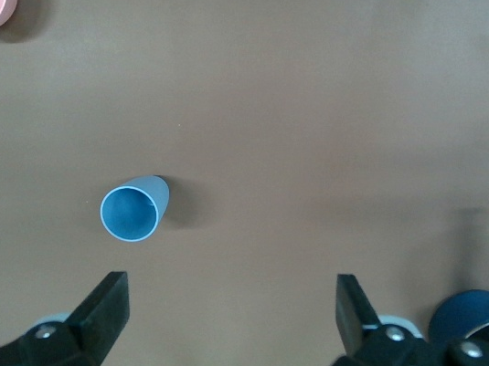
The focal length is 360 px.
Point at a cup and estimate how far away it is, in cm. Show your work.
Position in the image: (133, 207)
Edge pixels: (104, 226), (168, 194)
Size in the image = sqrt((168 - 104)^2 + (226 - 194)^2) = 72 px
Actual size: about 10.1 cm
Depth = focal length * actual size / size in the image = 360 * 10.1 / 72 = 50.5 cm
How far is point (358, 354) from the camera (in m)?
0.092
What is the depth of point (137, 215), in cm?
52.9
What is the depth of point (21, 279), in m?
0.604
